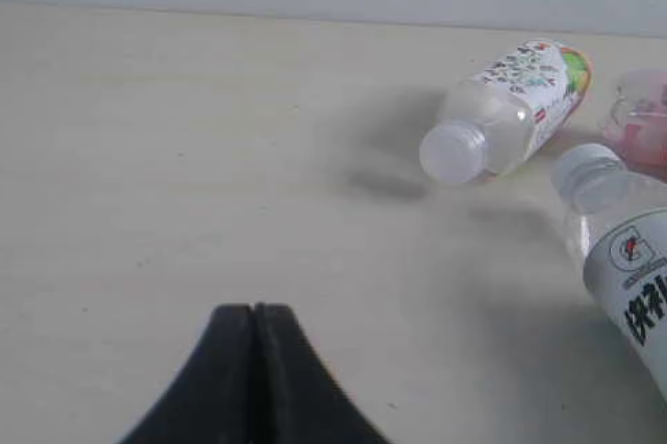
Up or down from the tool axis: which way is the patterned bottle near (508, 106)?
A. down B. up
A
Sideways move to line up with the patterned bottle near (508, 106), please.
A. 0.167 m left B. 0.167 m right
B
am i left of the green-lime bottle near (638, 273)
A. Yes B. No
A
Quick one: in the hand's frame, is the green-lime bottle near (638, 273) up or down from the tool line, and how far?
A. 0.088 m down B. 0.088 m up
A
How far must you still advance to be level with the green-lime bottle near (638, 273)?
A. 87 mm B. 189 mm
B
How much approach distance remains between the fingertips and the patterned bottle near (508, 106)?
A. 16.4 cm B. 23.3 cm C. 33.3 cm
C
